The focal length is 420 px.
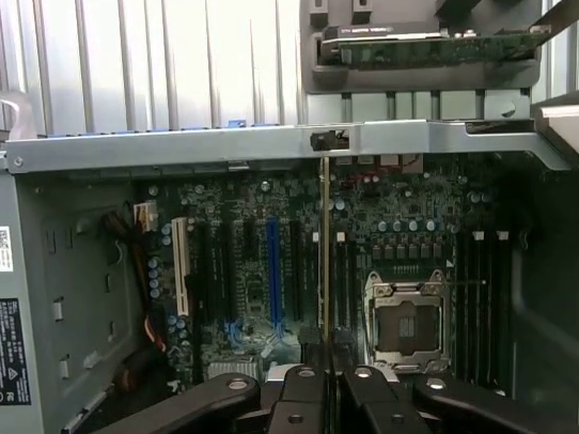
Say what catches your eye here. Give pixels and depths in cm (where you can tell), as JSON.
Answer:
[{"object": "motherboard", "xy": [412, 218], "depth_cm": 36.4}, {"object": "ram", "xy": [325, 239]}]

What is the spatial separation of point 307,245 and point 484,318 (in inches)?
6.69

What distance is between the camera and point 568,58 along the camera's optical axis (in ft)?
1.177

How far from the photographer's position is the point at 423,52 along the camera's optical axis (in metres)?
0.309

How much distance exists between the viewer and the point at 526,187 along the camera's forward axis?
33.2 centimetres

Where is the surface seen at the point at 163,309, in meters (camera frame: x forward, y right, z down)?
(0.387, -0.114, 0.084)

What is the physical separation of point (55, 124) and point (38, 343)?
0.757 feet

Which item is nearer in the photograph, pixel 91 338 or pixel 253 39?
pixel 91 338

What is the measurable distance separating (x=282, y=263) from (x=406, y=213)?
118mm

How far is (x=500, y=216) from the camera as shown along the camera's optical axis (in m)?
0.357

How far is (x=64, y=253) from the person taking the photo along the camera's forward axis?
0.277 m

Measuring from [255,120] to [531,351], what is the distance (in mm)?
305

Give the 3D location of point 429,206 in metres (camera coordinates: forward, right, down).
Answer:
(0.362, 0.122, -0.009)

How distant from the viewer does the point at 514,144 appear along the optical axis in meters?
0.223

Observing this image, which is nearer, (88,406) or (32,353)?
(32,353)

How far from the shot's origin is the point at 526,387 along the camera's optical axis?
1.128 ft

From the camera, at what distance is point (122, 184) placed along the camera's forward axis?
36.0 cm

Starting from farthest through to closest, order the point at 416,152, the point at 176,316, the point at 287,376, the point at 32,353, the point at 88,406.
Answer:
1. the point at 176,316
2. the point at 88,406
3. the point at 32,353
4. the point at 416,152
5. the point at 287,376
